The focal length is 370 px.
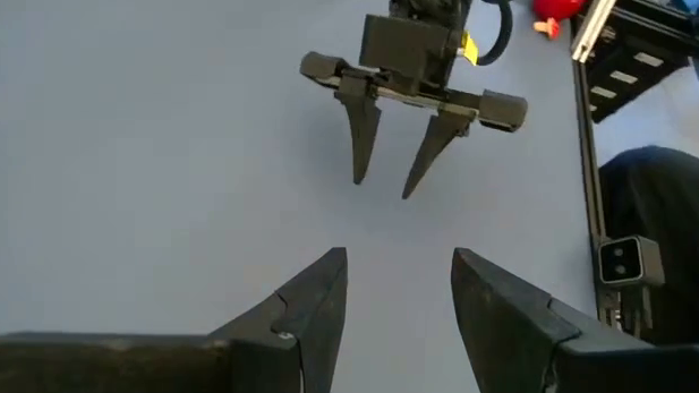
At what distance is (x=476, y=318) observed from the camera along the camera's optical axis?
0.263 ft

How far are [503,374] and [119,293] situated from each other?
0.30 meters

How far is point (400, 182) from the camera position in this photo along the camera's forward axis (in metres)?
0.38

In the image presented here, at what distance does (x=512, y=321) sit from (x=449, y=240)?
1.009 feet

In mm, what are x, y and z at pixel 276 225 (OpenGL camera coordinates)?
(-64, -26, -327)

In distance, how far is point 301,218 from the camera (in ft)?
1.10

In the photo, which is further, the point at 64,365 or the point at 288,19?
the point at 288,19

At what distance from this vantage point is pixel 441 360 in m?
0.32

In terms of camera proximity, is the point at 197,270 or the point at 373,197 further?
the point at 373,197

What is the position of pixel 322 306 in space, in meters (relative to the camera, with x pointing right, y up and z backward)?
(-0.006, -0.022, -0.074)

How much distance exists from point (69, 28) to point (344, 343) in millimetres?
387

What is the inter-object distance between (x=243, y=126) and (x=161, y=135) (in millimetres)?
72

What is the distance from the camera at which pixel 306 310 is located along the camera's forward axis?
0.222 feet

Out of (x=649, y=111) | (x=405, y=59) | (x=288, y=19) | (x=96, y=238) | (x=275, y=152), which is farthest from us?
(x=649, y=111)

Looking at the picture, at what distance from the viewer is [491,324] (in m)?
0.07

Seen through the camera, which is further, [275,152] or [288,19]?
[288,19]

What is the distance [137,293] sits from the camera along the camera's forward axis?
281 mm

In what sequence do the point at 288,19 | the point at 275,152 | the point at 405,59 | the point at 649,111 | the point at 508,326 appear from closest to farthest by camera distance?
the point at 508,326
the point at 405,59
the point at 275,152
the point at 288,19
the point at 649,111

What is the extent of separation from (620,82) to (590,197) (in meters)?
0.36

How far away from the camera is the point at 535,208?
40.4 centimetres

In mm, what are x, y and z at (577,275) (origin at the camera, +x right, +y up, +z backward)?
(244, -85, -385)

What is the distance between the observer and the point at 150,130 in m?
0.33
